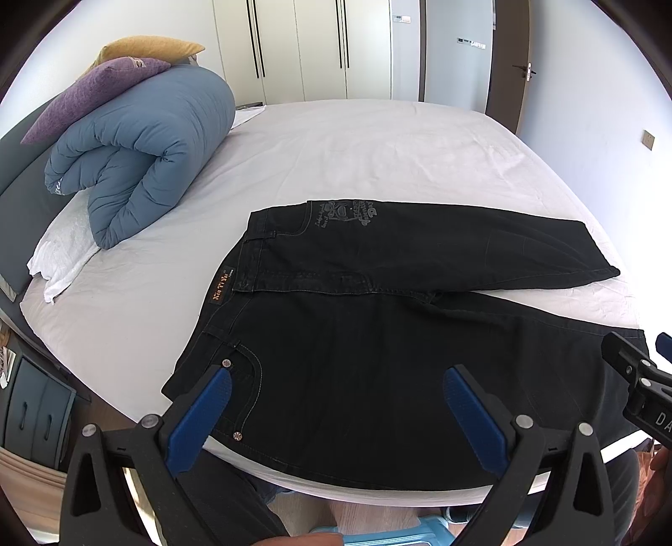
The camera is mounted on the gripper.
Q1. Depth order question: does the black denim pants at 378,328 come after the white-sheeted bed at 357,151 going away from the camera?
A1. Nope

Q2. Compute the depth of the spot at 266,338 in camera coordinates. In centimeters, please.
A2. The depth is 32.1 centimeters.

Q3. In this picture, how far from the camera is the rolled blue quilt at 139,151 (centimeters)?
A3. Around 46.0 centimeters.

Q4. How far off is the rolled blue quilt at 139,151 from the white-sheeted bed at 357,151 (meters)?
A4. Roughly 0.631 meters in a straight line.

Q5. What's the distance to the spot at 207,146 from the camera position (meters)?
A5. It's 0.625 meters away.

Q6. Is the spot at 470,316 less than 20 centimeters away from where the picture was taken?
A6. Nope

